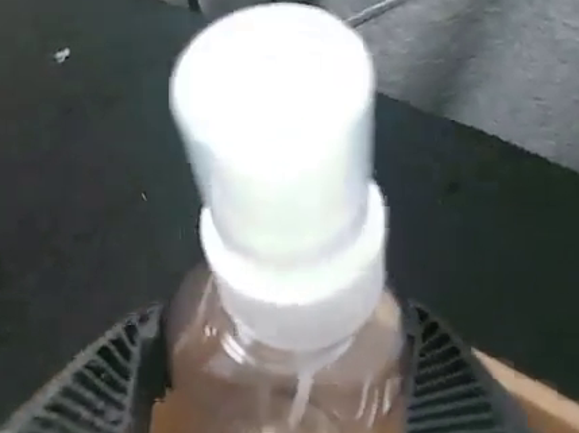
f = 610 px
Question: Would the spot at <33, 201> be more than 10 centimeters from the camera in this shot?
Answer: Yep.

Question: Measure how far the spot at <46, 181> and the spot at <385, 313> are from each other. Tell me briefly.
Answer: Best guess: 17.1 centimeters.

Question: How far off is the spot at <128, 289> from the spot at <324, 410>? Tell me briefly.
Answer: Approximately 12.0 centimeters.

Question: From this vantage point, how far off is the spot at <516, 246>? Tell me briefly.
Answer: Its depth is about 23.7 centimeters.

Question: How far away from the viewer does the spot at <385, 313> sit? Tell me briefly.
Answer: It's 11.6 centimeters away.

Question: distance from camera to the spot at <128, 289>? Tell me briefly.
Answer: Roughly 21.3 centimeters.

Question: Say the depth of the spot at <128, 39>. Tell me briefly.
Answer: Its depth is about 29.5 centimeters.

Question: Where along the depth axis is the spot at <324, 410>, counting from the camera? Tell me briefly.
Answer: 11.1 centimeters from the camera.

